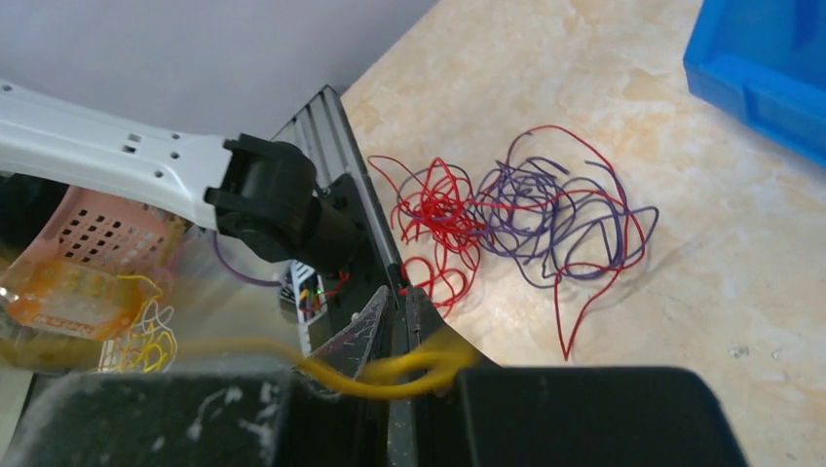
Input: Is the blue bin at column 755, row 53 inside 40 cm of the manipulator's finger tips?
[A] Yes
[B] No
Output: A
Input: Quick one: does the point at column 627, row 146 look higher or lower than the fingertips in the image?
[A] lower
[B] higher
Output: B
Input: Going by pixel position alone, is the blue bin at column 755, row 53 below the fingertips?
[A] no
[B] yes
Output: A
